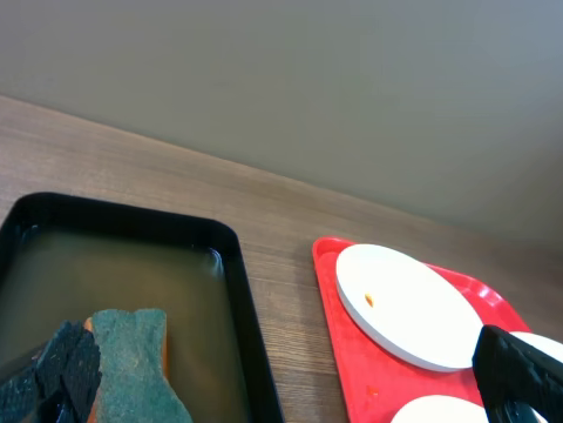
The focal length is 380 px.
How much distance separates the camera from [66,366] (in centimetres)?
8.3

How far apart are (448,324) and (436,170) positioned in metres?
0.344

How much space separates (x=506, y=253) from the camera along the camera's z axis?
0.738 m

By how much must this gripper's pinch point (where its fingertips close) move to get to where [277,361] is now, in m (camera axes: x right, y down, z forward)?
(-0.004, 0.090, 0.219)

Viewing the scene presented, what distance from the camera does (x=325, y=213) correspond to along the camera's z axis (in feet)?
1.918

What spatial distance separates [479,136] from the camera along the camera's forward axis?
674mm

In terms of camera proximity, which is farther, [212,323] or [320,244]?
[320,244]

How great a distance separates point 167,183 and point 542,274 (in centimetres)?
70.0

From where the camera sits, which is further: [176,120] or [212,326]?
[176,120]

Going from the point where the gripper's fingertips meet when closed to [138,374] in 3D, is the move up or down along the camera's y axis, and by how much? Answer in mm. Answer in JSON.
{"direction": "down", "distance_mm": 64}

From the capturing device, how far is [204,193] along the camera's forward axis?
503 millimetres

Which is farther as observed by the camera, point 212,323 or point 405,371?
point 405,371

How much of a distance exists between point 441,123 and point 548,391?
2.133 ft

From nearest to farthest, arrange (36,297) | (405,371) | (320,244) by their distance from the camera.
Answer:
(36,297), (405,371), (320,244)

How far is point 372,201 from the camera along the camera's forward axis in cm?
70.6

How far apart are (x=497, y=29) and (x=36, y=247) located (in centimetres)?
67.3

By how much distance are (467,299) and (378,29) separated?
0.402 metres

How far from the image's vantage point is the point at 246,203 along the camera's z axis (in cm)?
52.0

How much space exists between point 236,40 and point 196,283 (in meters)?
0.355

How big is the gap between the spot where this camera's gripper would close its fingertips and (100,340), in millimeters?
188

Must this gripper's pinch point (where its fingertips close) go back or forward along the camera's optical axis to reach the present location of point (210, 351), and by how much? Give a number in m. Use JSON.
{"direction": "forward", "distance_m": 0.197}

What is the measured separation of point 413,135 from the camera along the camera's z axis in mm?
653

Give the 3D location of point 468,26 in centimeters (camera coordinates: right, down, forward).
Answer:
(28.3, -28.0, 56.8)

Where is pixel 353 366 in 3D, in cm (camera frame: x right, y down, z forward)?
(6.4, 13.8, 33.8)

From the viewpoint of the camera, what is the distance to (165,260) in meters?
0.360

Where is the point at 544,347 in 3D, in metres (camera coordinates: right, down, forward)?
(0.311, 0.160, 0.441)

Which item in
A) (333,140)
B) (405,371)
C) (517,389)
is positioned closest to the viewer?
(517,389)
